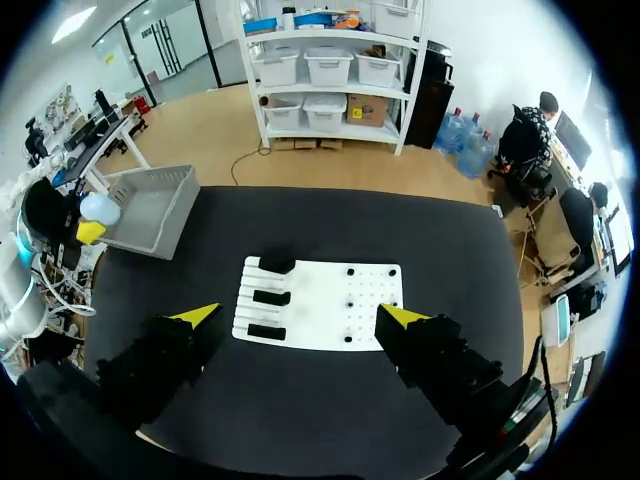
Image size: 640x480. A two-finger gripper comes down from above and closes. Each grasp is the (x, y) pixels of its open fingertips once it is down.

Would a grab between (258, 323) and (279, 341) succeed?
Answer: No

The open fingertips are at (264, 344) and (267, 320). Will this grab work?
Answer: Yes

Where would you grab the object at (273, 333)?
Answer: [[267, 344], [270, 321]]

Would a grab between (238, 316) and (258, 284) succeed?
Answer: No

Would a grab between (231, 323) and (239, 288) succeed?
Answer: No

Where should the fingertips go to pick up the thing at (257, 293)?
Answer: [[272, 311], [275, 288]]

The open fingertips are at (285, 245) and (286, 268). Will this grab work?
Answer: No

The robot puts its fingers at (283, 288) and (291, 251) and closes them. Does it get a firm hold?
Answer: Yes

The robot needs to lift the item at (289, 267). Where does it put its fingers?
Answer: [[276, 280], [280, 256]]

